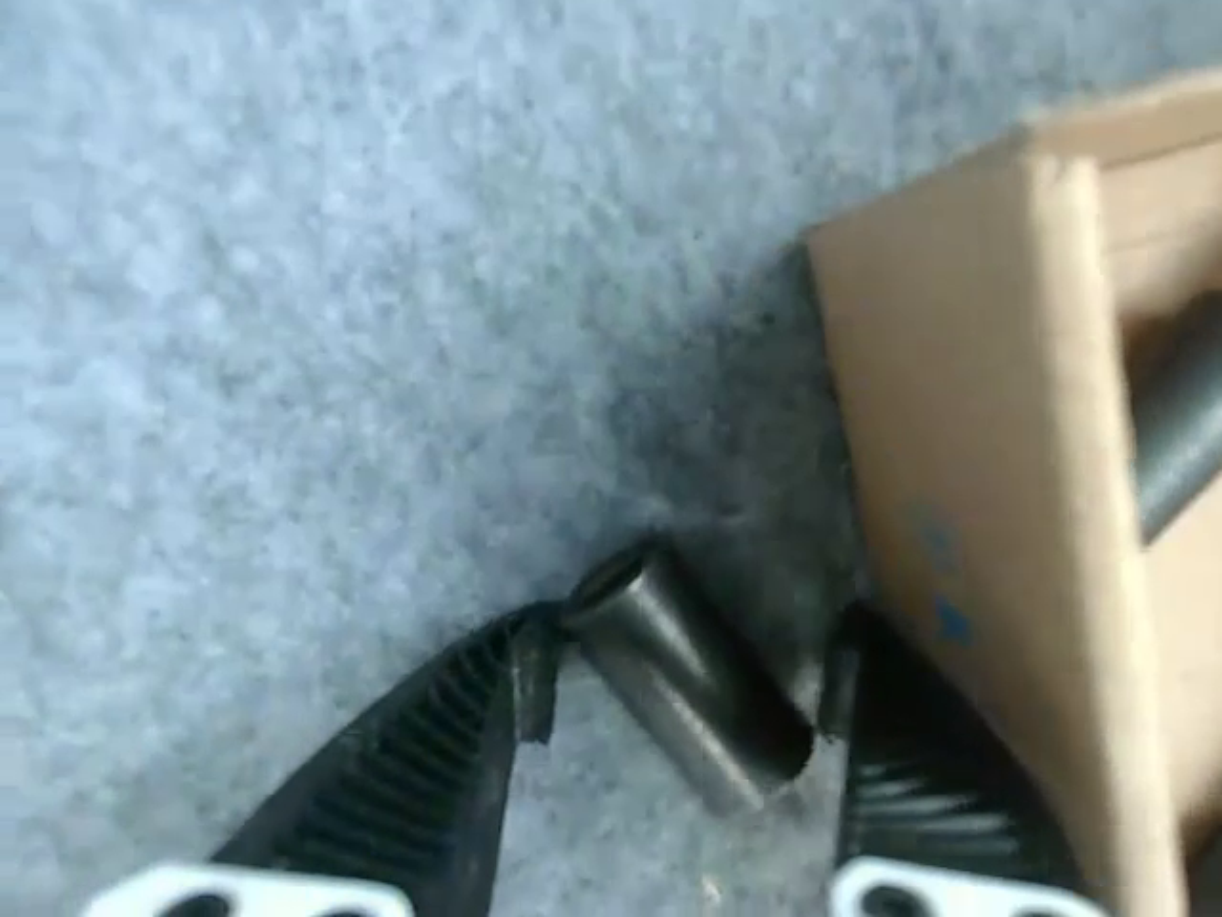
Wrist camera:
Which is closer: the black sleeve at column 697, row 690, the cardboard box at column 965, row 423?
The cardboard box.
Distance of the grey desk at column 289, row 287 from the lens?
4 in.
